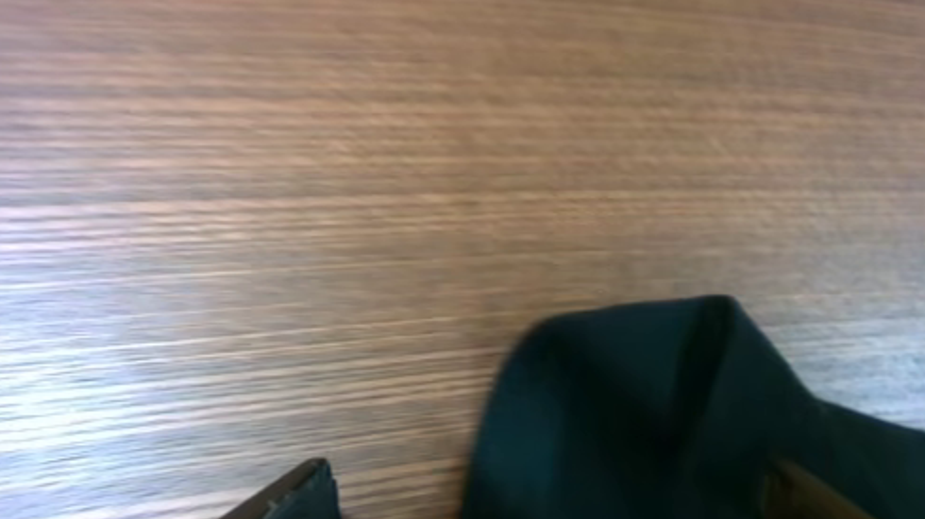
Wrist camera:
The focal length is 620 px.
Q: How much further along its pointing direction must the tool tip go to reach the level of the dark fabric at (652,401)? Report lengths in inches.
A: 2.4 inches
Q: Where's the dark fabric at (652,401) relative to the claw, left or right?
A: right
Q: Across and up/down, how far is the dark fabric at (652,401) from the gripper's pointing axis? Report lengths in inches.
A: right by 1.0 inches / down by 1.1 inches
